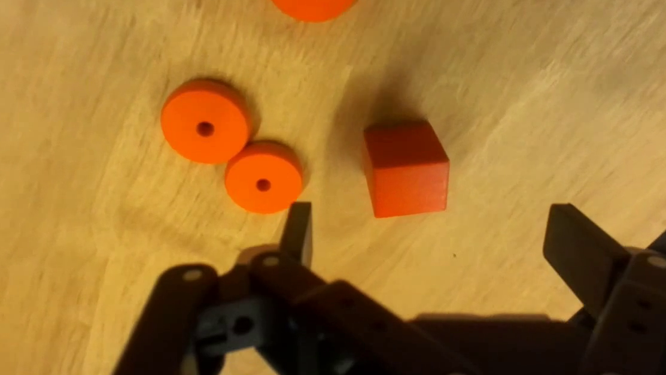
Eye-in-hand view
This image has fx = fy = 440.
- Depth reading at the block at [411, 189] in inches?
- Roughly 7.2 inches.
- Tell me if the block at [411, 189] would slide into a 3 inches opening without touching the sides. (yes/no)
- Yes.
